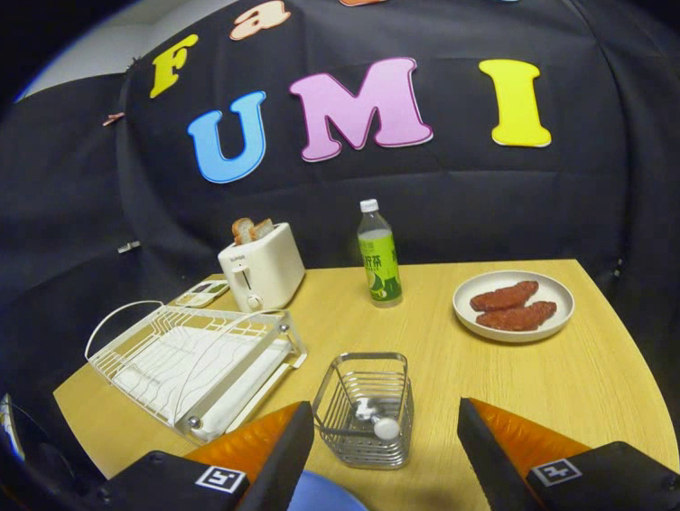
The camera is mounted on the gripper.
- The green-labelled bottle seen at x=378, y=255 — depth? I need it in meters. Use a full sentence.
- Along the camera's viewing axis, the green-labelled bottle seen at x=378, y=255 is 0.49 meters out.
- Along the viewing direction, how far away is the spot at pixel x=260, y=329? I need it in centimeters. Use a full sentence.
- Relative to the camera, the spot at pixel x=260, y=329 sits at a depth of 53 centimeters.
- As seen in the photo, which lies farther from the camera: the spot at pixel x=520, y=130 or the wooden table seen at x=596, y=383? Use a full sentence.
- Ranking the spot at pixel x=520, y=130 and the wooden table seen at x=596, y=383 by depth, the farther comes out as the spot at pixel x=520, y=130.
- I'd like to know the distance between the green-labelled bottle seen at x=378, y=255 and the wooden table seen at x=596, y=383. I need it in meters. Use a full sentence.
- The green-labelled bottle seen at x=378, y=255 and the wooden table seen at x=596, y=383 are 0.40 meters apart.
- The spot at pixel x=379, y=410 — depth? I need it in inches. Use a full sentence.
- The spot at pixel x=379, y=410 appears at a camera distance of 11 inches.
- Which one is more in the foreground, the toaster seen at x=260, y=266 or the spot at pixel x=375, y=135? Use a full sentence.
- Between the toaster seen at x=260, y=266 and the spot at pixel x=375, y=135, the one closer to the camera is the toaster seen at x=260, y=266.
